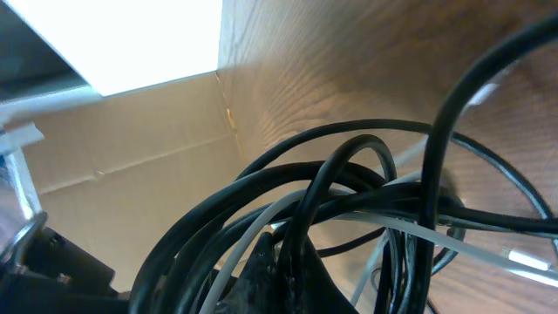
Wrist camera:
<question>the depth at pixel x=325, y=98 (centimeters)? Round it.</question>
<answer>approximately 31 centimeters</answer>
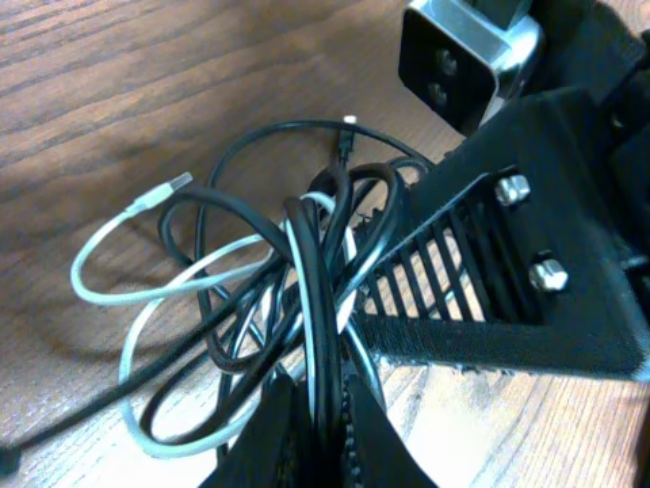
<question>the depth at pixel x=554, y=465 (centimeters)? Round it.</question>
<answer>approximately 30 centimeters</answer>
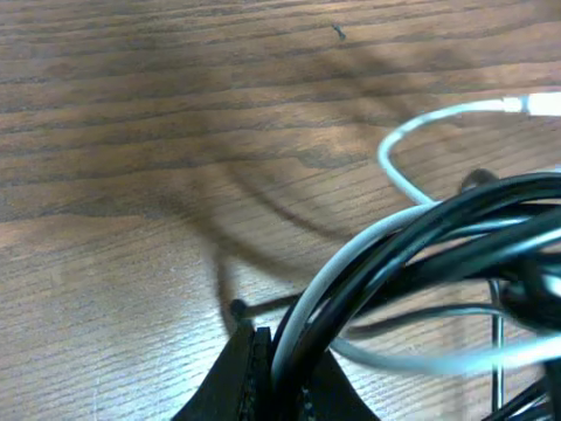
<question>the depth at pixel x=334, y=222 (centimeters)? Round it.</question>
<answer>approximately 20 centimeters</answer>
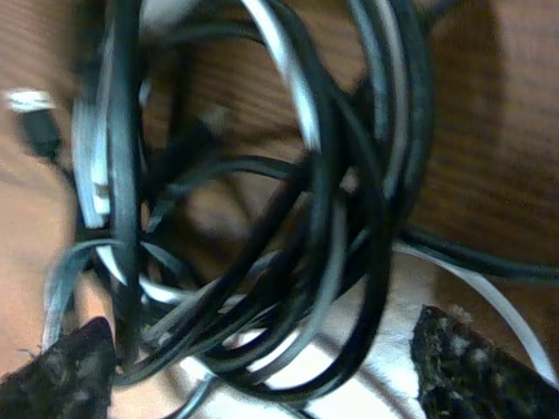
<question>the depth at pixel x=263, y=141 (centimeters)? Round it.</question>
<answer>approximately 12 centimeters</answer>
